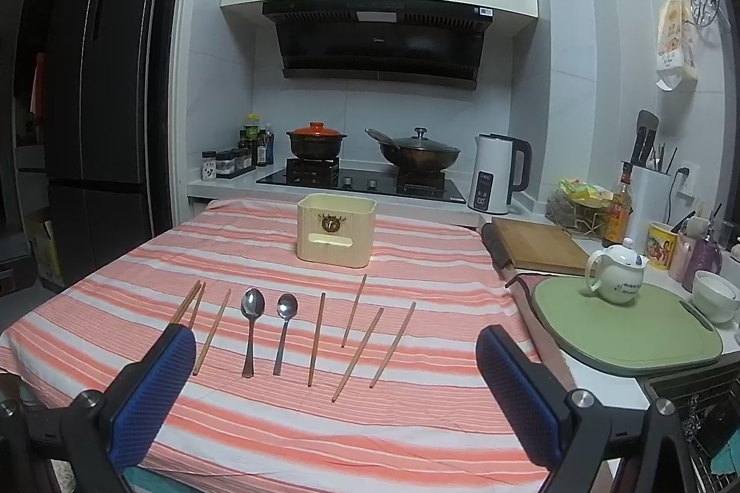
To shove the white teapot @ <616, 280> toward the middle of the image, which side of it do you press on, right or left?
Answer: Right
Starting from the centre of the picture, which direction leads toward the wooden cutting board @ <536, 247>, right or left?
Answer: Right
